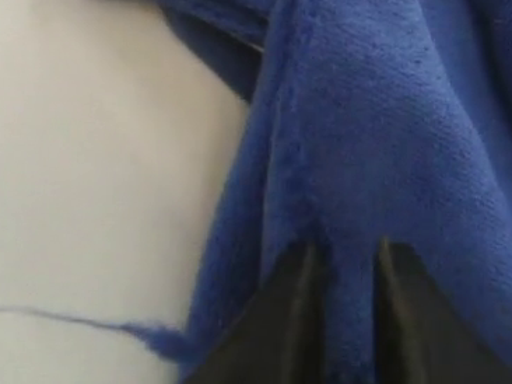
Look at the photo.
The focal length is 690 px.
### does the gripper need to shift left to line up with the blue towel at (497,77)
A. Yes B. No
B

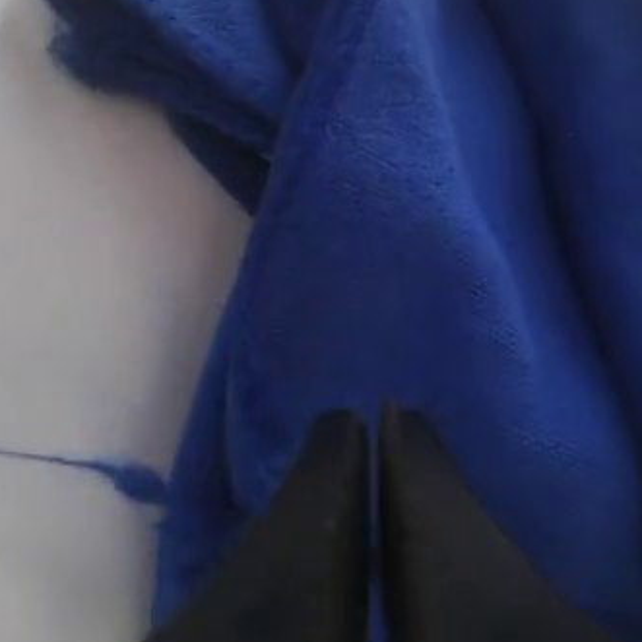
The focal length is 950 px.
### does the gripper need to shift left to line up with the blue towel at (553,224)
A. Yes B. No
B

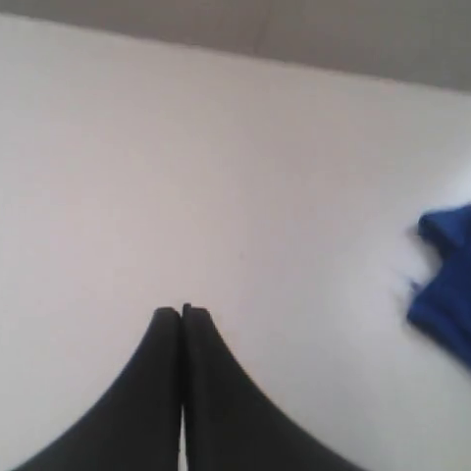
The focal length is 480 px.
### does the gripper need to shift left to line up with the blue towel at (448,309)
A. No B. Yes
A

